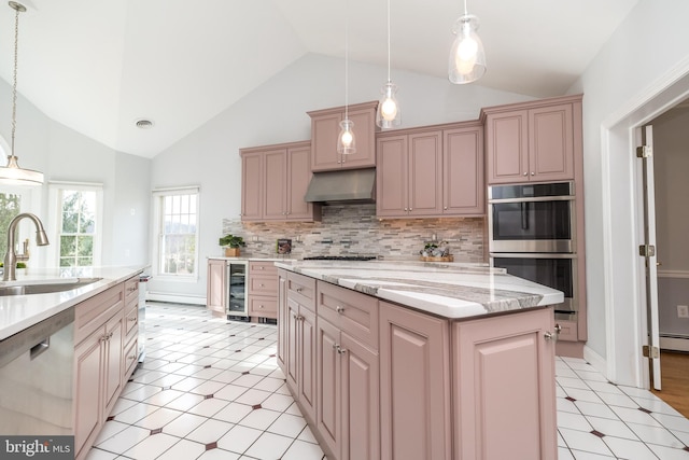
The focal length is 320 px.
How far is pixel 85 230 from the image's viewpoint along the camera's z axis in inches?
201

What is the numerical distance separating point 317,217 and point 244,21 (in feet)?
8.39

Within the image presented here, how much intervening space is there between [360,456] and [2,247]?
5.38 m

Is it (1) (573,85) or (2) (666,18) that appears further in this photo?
(1) (573,85)

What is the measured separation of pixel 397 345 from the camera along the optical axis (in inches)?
41.7

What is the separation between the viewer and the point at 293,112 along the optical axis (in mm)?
4922

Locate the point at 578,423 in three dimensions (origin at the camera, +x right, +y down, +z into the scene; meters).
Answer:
(1.41, 1.16, 1.90)

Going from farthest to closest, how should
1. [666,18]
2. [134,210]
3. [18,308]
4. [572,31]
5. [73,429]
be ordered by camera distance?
[134,210]
[572,31]
[666,18]
[73,429]
[18,308]

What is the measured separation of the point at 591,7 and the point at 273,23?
3.38 m

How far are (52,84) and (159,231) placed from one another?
255cm

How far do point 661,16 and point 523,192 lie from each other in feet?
4.85

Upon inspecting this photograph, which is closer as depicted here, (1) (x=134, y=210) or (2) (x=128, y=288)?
(2) (x=128, y=288)

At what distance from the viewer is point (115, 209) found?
5.23m

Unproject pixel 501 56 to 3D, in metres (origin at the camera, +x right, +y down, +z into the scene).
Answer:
(1.52, -1.68, 3.06)

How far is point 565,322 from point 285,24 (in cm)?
468

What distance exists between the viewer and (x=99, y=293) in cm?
165

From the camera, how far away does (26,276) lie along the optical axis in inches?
81.2

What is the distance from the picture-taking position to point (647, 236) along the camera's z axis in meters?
2.34

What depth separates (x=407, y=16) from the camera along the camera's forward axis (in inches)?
118

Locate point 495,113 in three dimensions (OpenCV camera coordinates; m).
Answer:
(1.51, -1.16, 3.16)

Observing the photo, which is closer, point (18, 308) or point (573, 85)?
point (18, 308)

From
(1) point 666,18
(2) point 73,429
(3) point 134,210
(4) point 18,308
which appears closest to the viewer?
(4) point 18,308

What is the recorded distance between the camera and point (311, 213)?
4.31 m
